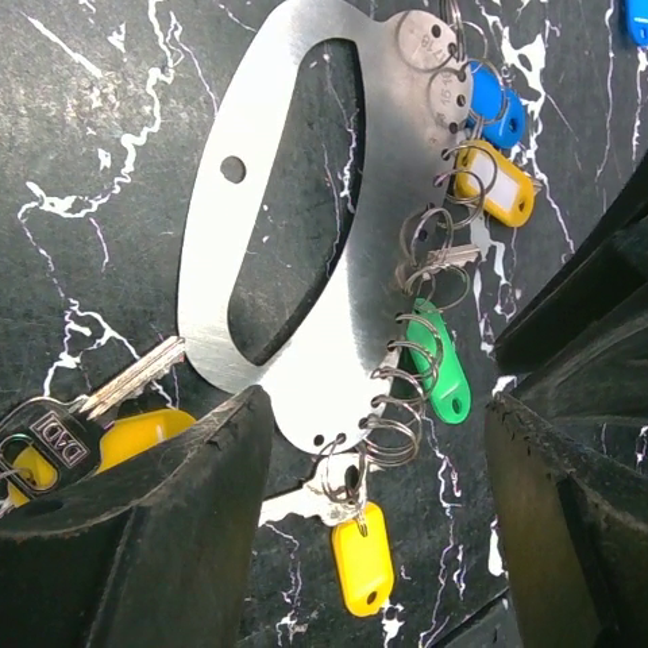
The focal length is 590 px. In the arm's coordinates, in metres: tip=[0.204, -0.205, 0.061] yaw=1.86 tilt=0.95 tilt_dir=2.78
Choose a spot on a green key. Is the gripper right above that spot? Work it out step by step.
Green key: at (448, 392)
Where the gripper would land: (281, 365)
Offset right in the picture: about 0.069 m
Offset up in the picture: about -0.020 m
Picture right, in the arm's axes = (cos(yaw), sin(yaw)) = (cos(1.86), sin(1.86)) = (-0.285, 0.958)
Picture up, in the arm's axes = (-sin(yaw), cos(yaw)) = (-0.958, -0.285)
Move = offset right * picture right + offset up * picture up = 0.069 * (-0.285, 0.958) + (-0.020) * (-0.958, -0.285) = (-0.001, 0.072) m
Goal = tip + move = (0.204, -0.205) + (-0.001, 0.072) = (0.203, -0.133) m
Distance to move = sqrt((-0.001)^2 + 0.072^2) = 0.072 m
Lined up (within 0.02 m)? 0.072 >= 0.02, so no
